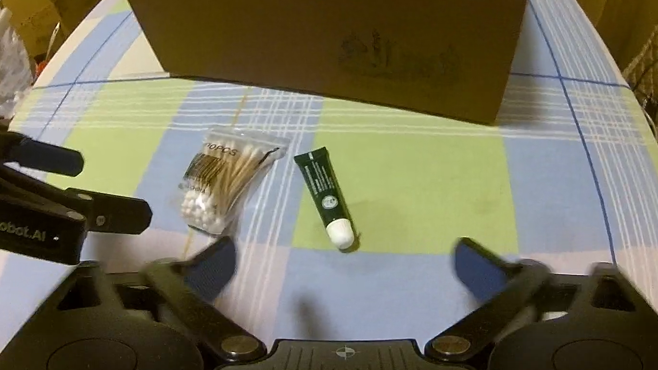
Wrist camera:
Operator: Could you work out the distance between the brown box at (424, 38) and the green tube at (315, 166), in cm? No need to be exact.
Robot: About 11cm, straight-line.
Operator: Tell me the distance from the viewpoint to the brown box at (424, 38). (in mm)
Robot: Roughly 223mm from the viewpoint.
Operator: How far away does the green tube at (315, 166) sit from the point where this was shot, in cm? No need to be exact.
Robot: 25cm.
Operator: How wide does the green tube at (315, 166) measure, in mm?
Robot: About 19mm across.
